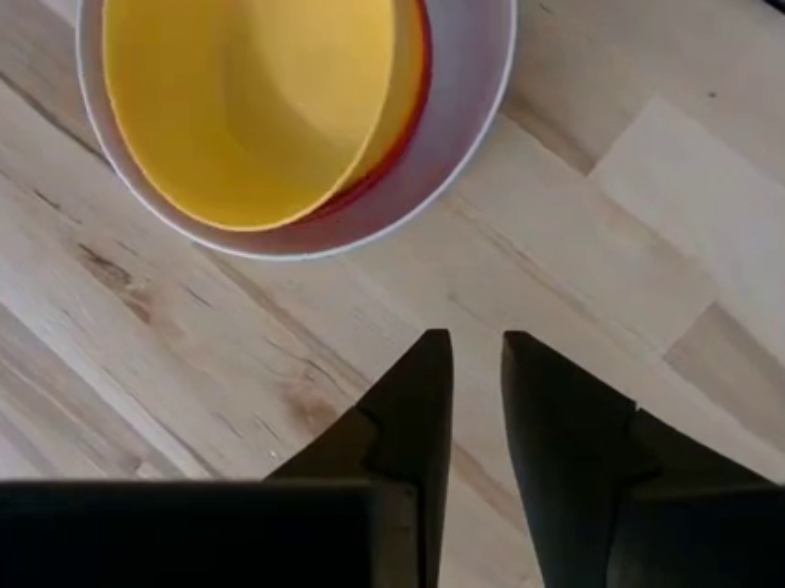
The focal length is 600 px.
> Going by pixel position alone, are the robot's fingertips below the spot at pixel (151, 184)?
yes
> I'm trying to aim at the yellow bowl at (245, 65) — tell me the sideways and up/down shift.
86 mm left / 49 mm up
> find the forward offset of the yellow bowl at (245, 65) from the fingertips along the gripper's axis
159 mm
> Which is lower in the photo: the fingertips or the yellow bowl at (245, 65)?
the fingertips
